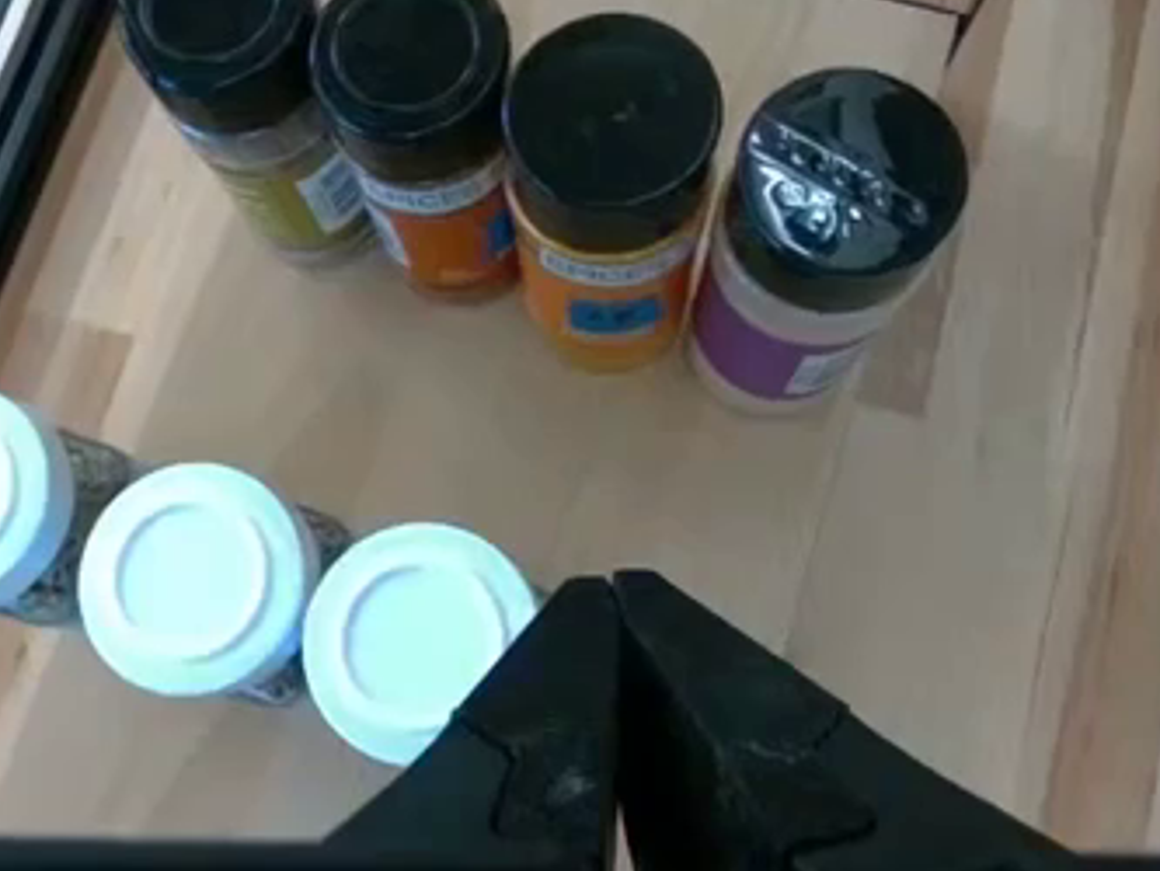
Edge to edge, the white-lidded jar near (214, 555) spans 0.04 metres.
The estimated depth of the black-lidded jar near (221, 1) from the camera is 0.25 metres.
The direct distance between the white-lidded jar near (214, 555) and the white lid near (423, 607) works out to 0.04 metres.
